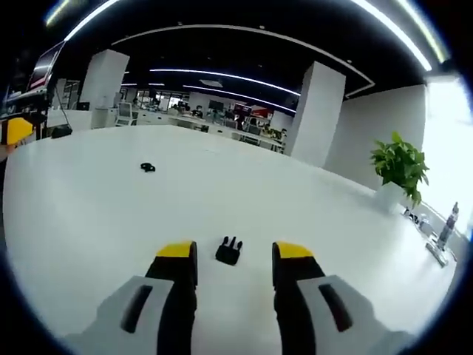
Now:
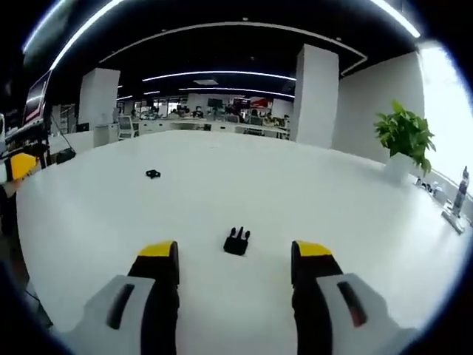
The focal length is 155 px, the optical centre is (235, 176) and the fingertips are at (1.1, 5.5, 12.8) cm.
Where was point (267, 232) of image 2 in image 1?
[258, 244]
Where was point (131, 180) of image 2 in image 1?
[126, 171]
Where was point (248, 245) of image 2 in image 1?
[240, 255]
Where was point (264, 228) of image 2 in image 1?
[254, 239]
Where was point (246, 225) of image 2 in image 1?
[238, 235]
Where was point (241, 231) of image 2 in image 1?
[233, 240]
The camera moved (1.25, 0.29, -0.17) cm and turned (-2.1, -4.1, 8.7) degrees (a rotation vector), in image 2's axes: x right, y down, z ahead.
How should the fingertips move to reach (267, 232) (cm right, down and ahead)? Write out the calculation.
Match in image 1: (258, 244)
Lens distortion: small
Without the rotation = (258, 244) rotated by (2.1, 4.1, -8.7) degrees = (279, 233)
Shift in x = 279 - 267 = 12 px
Pixels from centre = 279 - 235 = 44 px
Depth = (focal length * move right - pixels from centre * move ahead) / shift = (155 * 1.25 - 44 * (-0.17)) / 12 = (193.75 - (-7.48)) / 12 = 201.23 / 12 = 16.8 cm
Right of the camera ~ 3.7 cm
Down from the camera ~ 6.4 cm
Offset = (right, down, depth) - fingertips = (3.7, 6.4, 16.8) - (1.1, 5.5, 12.8) = (2.6, 0.9, 4.0) cm
Is that point where the fingertips would close? no
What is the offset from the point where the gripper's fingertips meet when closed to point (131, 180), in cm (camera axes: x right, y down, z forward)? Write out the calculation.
Match in image 1: (126, 171)
Lens distortion: too large to triangulate
Estimated depth ~ 24.0 cm
Right of the camera ~ -19.2 cm
Down from the camera ~ 0.7 cm
Offset = (right, down, depth) - fingertips = (-19.2, 0.7, 24.0) - (1.1, 5.5, 12.8) = (-20.3, -4.8, 11.2) cm
Is that point where the fingertips would close? no
